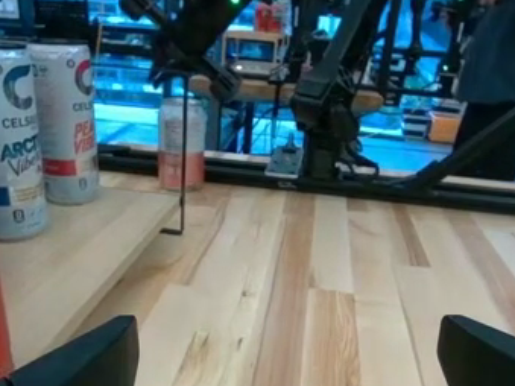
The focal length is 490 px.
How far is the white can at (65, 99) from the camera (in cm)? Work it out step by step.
True size ≈ 15.4 cm
Edges: (59, 42), (76, 203)
Apparent size = sqrt((76 - 59)^2 + (203 - 42)^2) = 162 px
Distance from the camera = focal length * true size / apparent size = 490 * 15.4 / 162 = 46.6 cm
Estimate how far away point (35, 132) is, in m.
0.412
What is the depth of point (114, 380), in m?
0.091
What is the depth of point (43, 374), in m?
0.076
